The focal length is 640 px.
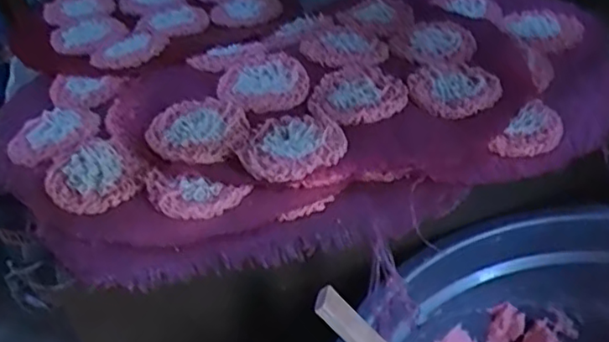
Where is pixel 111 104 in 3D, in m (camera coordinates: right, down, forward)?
(-0.170, -0.059, 0.563)

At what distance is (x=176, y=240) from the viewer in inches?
17.18

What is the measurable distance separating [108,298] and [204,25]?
0.356m

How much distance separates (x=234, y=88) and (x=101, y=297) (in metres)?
0.208

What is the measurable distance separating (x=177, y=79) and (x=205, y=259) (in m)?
0.208

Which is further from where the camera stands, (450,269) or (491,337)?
(491,337)

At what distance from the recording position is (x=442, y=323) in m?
0.531

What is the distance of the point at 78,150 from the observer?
50.1 centimetres

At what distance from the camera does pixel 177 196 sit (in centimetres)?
45.5

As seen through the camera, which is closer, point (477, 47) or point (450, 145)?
point (450, 145)

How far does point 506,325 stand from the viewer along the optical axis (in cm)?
55.5

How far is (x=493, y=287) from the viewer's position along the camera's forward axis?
1.770 ft

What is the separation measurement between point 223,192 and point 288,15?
1.002 feet

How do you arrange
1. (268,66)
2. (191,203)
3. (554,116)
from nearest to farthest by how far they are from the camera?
(191,203), (554,116), (268,66)

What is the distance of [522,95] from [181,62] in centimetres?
30.4

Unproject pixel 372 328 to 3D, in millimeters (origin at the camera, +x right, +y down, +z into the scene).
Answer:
(49, 113, 460)

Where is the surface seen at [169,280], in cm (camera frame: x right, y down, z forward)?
(-8.9, 7.2, 42.3)

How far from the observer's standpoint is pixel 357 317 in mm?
440

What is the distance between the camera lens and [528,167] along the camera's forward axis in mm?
472

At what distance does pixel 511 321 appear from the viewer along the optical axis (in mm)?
554

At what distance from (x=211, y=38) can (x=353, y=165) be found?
0.929 ft

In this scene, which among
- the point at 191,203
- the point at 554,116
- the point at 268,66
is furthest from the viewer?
the point at 268,66

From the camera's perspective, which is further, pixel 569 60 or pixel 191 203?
pixel 569 60
